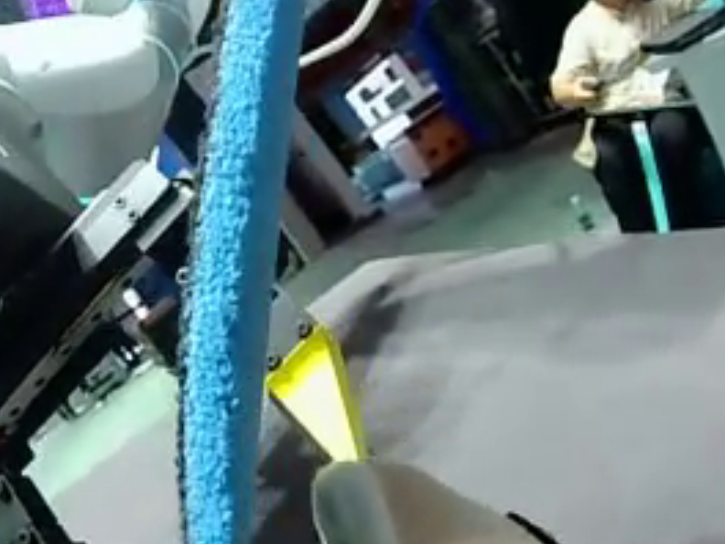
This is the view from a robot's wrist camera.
Between the point at <481, 457> and the point at <26, 520>, what's the distance? (in inches) Reply in plain English. The distance is about 8.7 inches.
Between the point at <685, 237> and the point at <427, 539>, what's the distance? (in inches) Reply in plain English. The distance is about 13.4 inches.
Between the point at <4, 457> and the point at <490, 416>, what's the distance? (in inches) Reply in plain English. The distance is about 9.9 inches.
From where the camera sits, does the point at <481, 457> lie nearer than the point at <462, 15>? True or false? true
Is the point at <490, 416> nearer the camera than the point at <427, 539> is? True or false? false
Distance of the point at <4, 457> from camera < 5 inches? True or false? false
Give me the range from the camera to the point at <685, 237>. (in inches) Reply in plain English. Somewhere near 13.8 inches.
